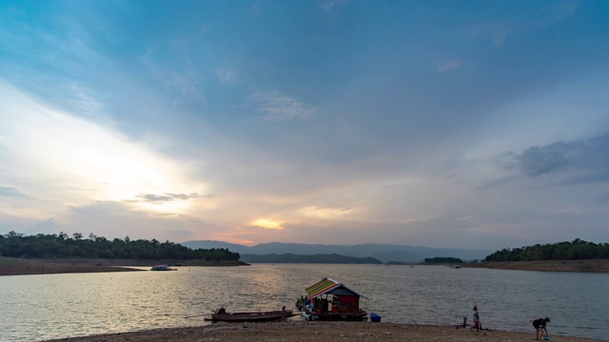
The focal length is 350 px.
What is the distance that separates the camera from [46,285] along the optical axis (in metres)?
75.1

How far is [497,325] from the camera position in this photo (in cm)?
3650

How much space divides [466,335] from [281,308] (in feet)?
82.0

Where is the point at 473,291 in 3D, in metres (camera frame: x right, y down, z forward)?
(36.81, 26.24, 76.00)

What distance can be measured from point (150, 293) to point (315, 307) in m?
40.0

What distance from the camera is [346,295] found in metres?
37.8

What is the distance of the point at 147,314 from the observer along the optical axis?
133 ft

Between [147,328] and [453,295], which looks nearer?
[147,328]

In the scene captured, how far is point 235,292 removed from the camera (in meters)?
68.9

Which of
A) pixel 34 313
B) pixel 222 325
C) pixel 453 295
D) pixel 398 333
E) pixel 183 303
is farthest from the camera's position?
pixel 453 295

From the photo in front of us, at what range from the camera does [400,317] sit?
40594mm

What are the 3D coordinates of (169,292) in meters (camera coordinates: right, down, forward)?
(-25.70, 23.16, 66.56)

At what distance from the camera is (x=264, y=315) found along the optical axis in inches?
1425

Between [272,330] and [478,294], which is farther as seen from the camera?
[478,294]

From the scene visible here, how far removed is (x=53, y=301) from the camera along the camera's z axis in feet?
163

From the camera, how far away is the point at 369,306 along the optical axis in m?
49.6

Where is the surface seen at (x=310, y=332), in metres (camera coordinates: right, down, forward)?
(0.48, 12.65, 27.19)

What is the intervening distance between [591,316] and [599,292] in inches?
1532

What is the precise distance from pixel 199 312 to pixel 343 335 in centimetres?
2353

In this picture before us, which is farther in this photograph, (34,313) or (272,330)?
(34,313)

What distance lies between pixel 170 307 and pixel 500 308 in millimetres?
45696

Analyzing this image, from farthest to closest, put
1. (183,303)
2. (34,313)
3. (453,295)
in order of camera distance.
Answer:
1. (453,295)
2. (183,303)
3. (34,313)

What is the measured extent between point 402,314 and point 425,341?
1983 cm
